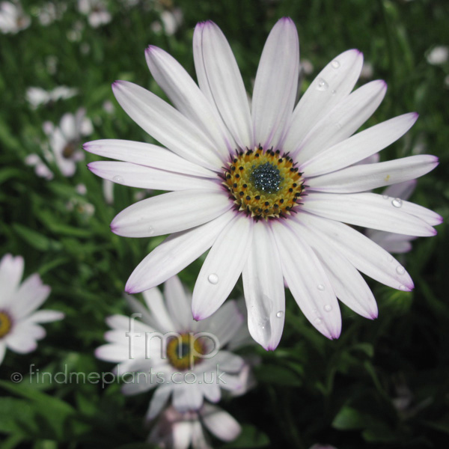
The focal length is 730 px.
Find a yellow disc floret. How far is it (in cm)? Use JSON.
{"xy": [263, 182], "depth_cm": 12.9}
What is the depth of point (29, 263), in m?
0.18
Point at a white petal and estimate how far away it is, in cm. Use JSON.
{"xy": [374, 175], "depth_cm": 11.7}
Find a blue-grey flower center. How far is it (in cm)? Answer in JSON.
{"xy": [266, 177], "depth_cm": 13.0}
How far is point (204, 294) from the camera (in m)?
0.11
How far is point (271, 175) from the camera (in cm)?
13.0
